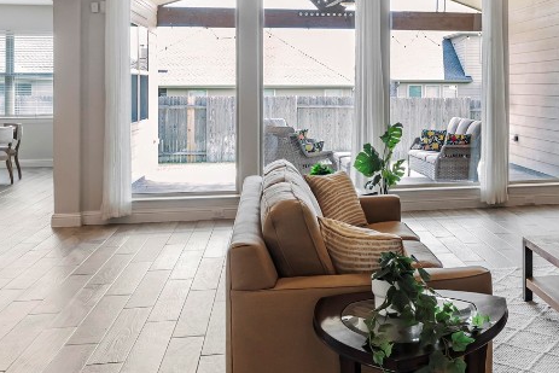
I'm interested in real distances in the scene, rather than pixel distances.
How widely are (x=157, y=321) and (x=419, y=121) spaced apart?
4015 millimetres

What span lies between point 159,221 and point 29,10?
6969mm

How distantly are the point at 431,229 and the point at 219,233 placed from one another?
1837 mm

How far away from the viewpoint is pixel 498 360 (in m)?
3.24

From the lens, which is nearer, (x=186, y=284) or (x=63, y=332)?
(x=63, y=332)

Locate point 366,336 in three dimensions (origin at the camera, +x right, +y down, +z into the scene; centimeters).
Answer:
(27, 44, 215)

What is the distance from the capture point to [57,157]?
22.7ft

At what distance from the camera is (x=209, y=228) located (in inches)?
264

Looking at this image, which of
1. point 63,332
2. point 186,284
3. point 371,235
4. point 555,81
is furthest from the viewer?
point 555,81

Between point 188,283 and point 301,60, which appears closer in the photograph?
point 188,283

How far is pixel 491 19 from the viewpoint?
6.71 metres

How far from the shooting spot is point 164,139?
7.52 meters

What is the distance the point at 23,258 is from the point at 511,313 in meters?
3.68

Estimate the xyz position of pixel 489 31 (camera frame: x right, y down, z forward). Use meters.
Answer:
(2.10, -1.55, 6.76)

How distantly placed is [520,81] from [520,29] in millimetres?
568

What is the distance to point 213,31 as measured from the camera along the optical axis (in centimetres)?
709

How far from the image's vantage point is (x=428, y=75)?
283 inches

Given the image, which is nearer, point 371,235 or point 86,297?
point 371,235

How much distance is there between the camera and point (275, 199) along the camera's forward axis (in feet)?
9.45

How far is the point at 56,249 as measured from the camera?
6.09 metres

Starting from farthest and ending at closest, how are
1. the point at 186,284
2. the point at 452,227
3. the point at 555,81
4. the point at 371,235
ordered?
the point at 555,81 > the point at 452,227 > the point at 186,284 > the point at 371,235

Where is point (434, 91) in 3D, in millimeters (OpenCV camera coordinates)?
(1622, -999, 7243)

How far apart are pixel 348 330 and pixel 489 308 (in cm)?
47
